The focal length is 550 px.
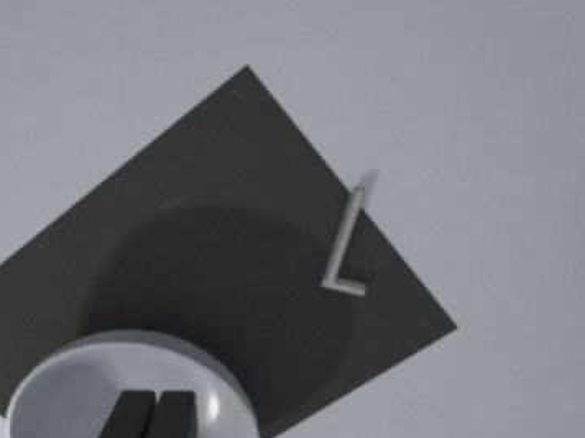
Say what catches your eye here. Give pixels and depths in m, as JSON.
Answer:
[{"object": "bowl", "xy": [87, 394], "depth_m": 0.409}, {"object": "hex key", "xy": [342, 245], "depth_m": 0.355}]

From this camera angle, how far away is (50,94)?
322 millimetres

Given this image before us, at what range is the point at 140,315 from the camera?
38.7 cm

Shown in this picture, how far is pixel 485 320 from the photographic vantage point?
387 millimetres

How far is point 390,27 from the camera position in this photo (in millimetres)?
306

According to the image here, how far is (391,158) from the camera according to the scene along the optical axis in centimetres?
33.8

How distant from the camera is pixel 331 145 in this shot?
33.5 centimetres

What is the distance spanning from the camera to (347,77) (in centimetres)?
31.8
